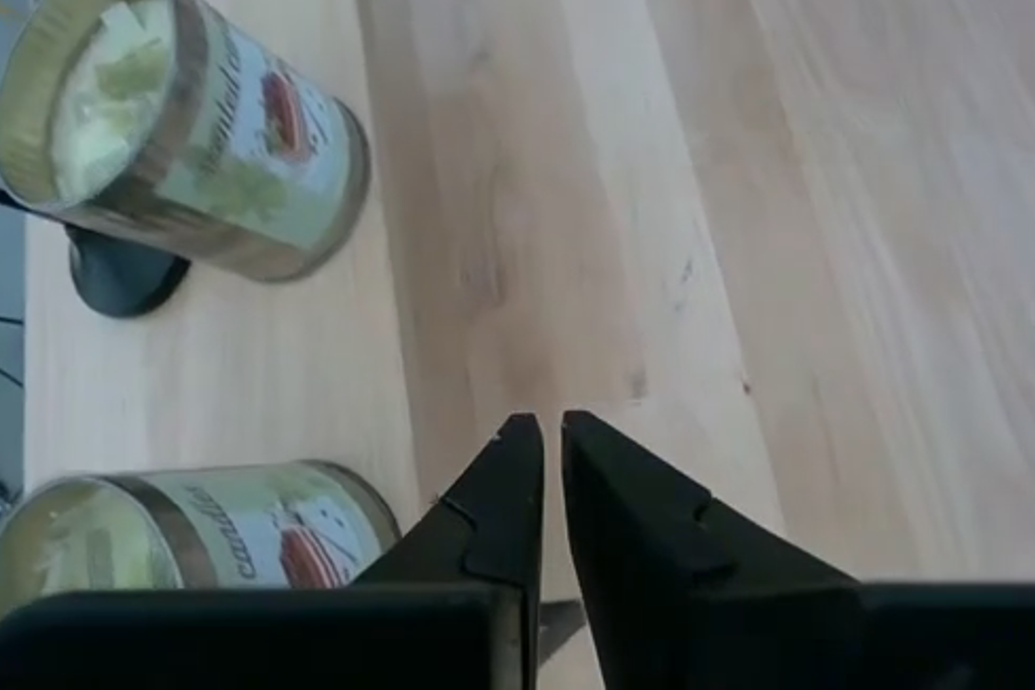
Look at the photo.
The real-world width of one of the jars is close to 6.6 centimetres.
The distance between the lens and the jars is 17.2 centimetres.
